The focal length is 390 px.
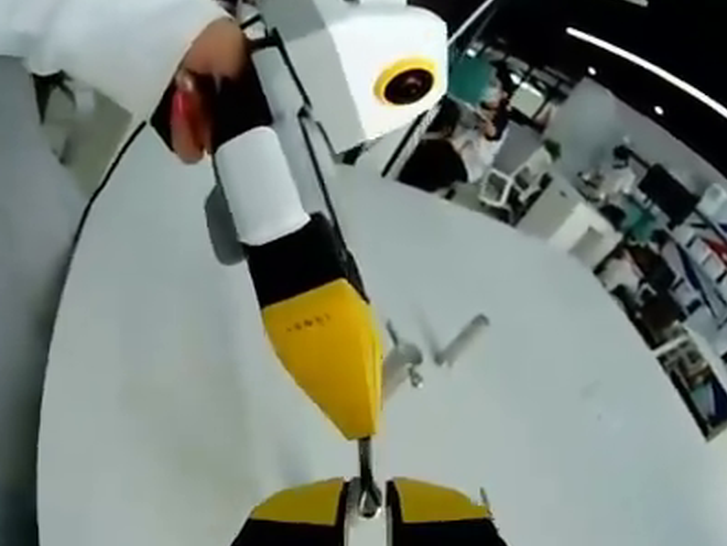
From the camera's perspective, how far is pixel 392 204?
587 millimetres

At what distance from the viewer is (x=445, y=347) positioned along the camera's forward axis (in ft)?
1.238

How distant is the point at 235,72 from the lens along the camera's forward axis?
0.118m

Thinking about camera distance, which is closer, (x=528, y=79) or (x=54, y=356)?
(x=54, y=356)

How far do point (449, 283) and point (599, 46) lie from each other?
5460mm

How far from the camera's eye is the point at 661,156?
3.939 m

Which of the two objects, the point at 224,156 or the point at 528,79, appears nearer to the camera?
the point at 224,156

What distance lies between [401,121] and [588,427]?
0.431 meters

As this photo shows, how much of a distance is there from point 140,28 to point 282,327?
0.462 feet

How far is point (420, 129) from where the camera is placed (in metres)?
2.067

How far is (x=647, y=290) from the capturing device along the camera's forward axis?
11.514ft

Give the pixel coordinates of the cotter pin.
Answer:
(365, 473)

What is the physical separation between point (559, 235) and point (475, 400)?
3.245 metres

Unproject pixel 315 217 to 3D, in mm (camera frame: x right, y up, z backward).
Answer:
(-13, 16, -109)

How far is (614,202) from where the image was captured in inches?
140.65

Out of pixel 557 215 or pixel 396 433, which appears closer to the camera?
pixel 396 433

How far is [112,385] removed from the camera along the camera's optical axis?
188 mm

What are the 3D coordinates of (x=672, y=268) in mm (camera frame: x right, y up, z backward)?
(3886, 169, -3773)
